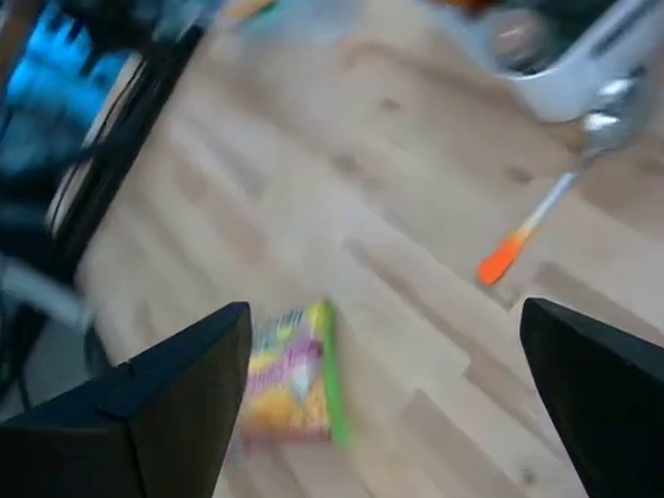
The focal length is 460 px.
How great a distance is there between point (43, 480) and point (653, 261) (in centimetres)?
31.6

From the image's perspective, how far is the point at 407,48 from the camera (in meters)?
0.423

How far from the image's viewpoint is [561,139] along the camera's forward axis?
0.318 meters

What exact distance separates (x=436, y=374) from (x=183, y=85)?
1.760 feet

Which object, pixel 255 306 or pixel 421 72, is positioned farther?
pixel 255 306

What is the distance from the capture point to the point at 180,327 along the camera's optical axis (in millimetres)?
535

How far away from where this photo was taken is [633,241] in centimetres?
27.8

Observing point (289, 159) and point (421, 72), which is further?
point (289, 159)

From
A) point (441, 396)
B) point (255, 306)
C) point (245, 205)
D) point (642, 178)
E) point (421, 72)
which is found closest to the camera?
point (642, 178)

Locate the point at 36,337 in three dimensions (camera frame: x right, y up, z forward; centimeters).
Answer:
(-47.8, -14.3, 76.3)

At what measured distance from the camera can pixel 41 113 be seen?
1.611 m

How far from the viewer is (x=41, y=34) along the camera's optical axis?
1.374 meters

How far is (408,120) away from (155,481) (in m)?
0.379

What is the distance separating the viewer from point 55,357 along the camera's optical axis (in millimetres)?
715

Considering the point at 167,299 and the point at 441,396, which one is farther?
the point at 167,299

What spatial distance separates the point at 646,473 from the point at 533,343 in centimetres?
4.1

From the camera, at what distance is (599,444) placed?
8.4 cm

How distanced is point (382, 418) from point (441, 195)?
18.1 centimetres

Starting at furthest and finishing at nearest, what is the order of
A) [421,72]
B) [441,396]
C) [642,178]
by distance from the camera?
[421,72] > [441,396] > [642,178]

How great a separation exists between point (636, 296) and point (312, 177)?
11.68 inches

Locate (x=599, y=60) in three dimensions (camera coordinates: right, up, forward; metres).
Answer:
(0.160, 0.113, 0.266)

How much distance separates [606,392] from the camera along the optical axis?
8.1cm

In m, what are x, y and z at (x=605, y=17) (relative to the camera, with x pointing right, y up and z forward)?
(0.164, 0.139, 0.266)
